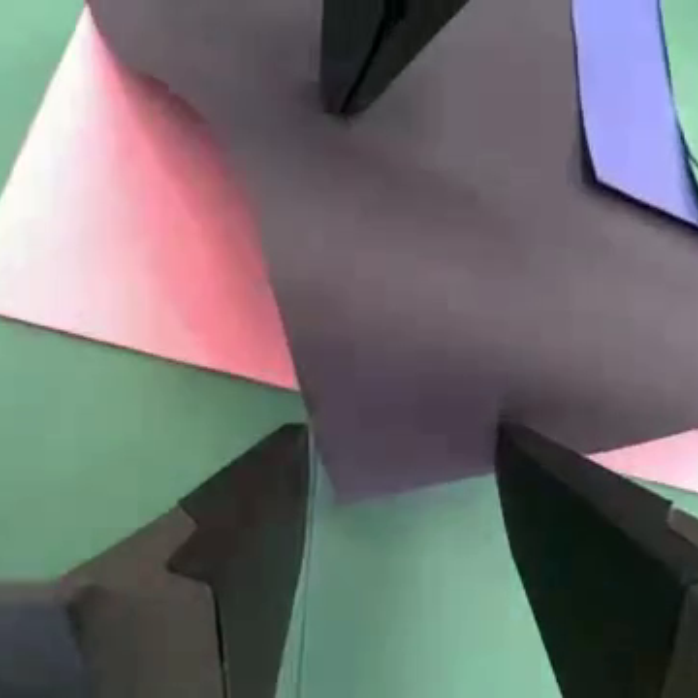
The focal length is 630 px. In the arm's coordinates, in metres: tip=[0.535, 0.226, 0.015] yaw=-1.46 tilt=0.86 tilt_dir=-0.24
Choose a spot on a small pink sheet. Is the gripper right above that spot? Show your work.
Small pink sheet: at (132, 222)
Where the gripper would land: (361, 487)
Gap right in the picture ≈ -0.053 m
Gap up in the picture ≈ 0.049 m
Picture right, in the arm's axes = (cos(yaw), sin(yaw)) = (cos(-1.46), sin(-1.46)) = (0.111, -0.994)
Picture up, in the arm's axes = (-sin(yaw), cos(yaw)) = (0.994, 0.111)
Move = gap right × picture right + gap up × picture up = -0.053 × (0.111, -0.994) + 0.049 × (0.994, 0.111) = (0.043, 0.058) m
Goal = tip + move = (0.535, 0.226) + (0.043, 0.058) = (0.578, 0.284) m
Length of the move = √(0.043² + 0.058²) = 0.072 m
Lined up (within 0.02 m)? 0.072 ≥ 0.02, so no
